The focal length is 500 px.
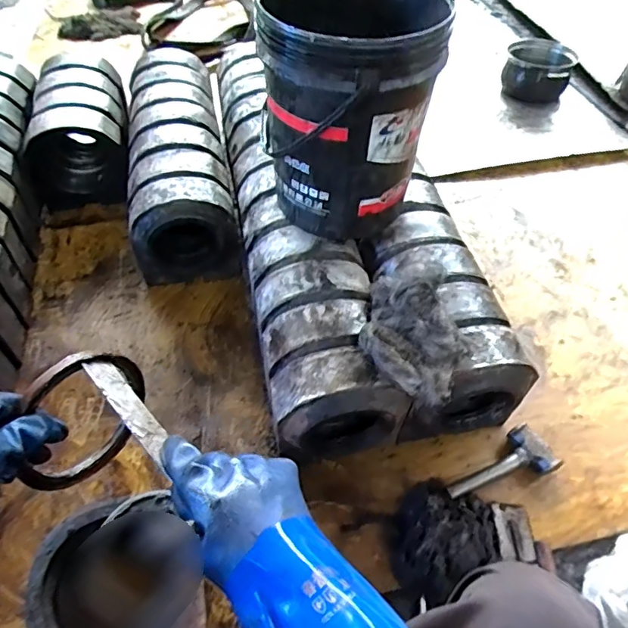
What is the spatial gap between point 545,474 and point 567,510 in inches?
2.72

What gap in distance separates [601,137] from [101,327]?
5.356 ft

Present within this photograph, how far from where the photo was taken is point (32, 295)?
3.683ft

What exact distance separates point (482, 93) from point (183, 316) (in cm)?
137.1

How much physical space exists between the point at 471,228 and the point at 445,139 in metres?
0.365

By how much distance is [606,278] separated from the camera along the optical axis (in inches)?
51.37

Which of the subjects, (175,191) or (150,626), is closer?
(150,626)

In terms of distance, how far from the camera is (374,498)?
92.9cm

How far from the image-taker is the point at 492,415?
0.914 m

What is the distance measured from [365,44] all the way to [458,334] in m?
0.439

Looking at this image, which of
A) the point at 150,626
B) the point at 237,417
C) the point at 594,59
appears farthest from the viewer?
the point at 594,59

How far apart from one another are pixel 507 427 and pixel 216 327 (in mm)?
651

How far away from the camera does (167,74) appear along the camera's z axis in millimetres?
1401

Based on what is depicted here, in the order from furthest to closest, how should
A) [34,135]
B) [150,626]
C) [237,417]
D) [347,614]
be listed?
1. [34,135]
2. [237,417]
3. [150,626]
4. [347,614]

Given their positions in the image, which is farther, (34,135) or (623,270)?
(623,270)

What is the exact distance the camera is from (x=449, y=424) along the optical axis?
3.061ft

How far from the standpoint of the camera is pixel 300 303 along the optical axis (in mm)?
886

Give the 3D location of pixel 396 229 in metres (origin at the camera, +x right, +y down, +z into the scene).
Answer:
(0.166, -0.169, 1.012)

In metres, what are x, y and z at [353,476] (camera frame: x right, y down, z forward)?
(0.074, 0.304, 0.945)

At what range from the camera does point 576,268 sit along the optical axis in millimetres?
1313

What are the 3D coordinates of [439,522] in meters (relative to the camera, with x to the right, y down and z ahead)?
(0.210, 0.347, 0.840)

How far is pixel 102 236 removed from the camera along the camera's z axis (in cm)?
127.6

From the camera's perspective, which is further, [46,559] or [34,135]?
[34,135]
